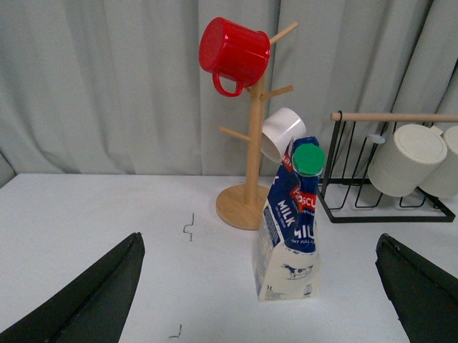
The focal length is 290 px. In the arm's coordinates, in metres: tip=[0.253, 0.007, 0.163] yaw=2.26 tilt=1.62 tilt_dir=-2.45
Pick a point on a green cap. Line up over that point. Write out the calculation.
Green cap: at (309, 157)
Where the gripper would land: below the image
Error right in the image ≈ 0.072 m
Error up in the image ≈ 0.175 m
Image right, in the arm's axes = (cos(yaw), sin(yaw)) = (cos(2.26), sin(2.26)) = (-0.636, 0.772)
Image up, in the arm's axes = (-sin(yaw), cos(yaw)) = (-0.772, -0.636)
Move = error right × image right + error up × image up = 0.072 × (-0.636, 0.772) + 0.175 × (-0.772, -0.636) = (-0.181, -0.056) m
Target = tip + move = (0.253, 0.007) + (-0.181, -0.056) = (0.072, -0.049) m
Length of the move = √((-0.181)² + (-0.056)²) = 0.189 m
Lined up to begin with (within 0.02 m)? 0.189 ≥ 0.02, so no
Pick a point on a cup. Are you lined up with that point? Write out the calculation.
Cup: at (234, 51)
Where the gripper would land: below the image
Error right in the image ≈ -0.003 m
Error up in the image ≈ 0.298 m
Image right, in the arm's axes = (cos(yaw), sin(yaw)) = (cos(2.26), sin(2.26)) = (-0.636, 0.772)
Image up, in the arm's axes = (-sin(yaw), cos(yaw)) = (-0.772, -0.636)
Move = error right × image right + error up × image up = -0.003 × (-0.636, 0.772) + 0.298 × (-0.772, -0.636) = (-0.228, -0.192) m
Target = tip + move = (0.253, 0.007) + (-0.228, -0.192) = (0.025, -0.185) m
Length of the move = √((-0.228)² + (-0.192)²) = 0.298 m
Lined up (within 0.02 m)? 0.298 ≥ 0.02, so no
